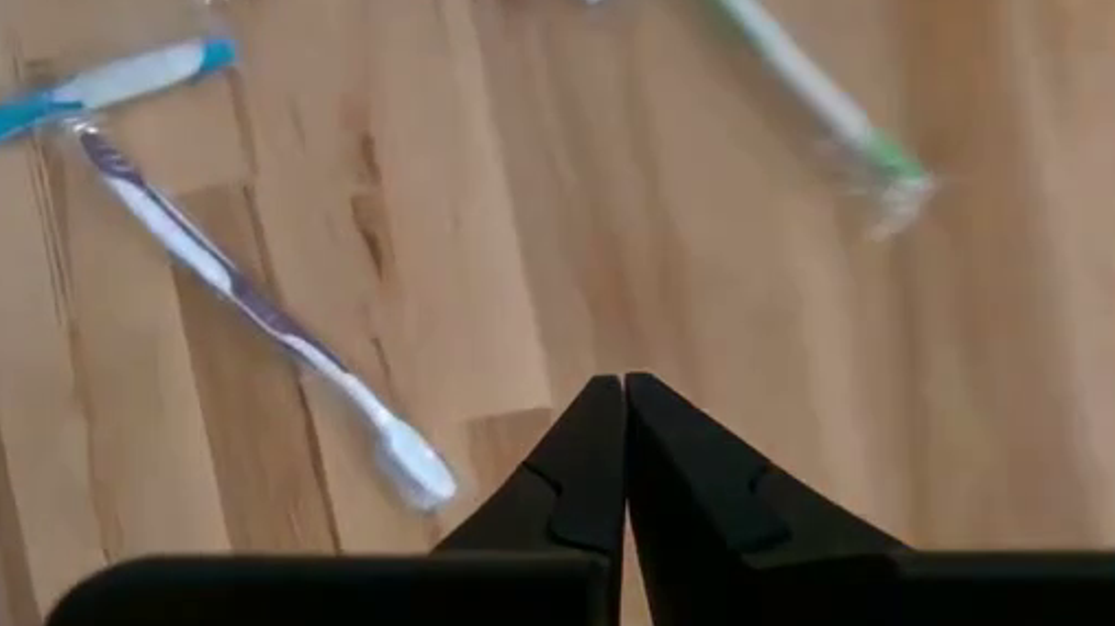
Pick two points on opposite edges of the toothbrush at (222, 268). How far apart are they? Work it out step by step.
Real size ≈ 19.4 cm
Edges: (81, 121), (446, 501)
Apparent size = √((446 - 81)² + (501 - 121)²) = 527 px
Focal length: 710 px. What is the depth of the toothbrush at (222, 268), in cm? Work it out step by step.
Distance from the camera = focal length · real size / apparent size = 710 · 19.4 / 527 = 26.1 cm
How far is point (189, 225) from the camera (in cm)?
25.8
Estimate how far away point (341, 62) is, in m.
0.249
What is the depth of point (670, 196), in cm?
23.4
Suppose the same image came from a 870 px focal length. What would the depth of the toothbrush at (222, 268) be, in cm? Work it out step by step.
Distance from the camera = focal length · real size / apparent size = 870 · 19.4 / 527 = 32.0 cm
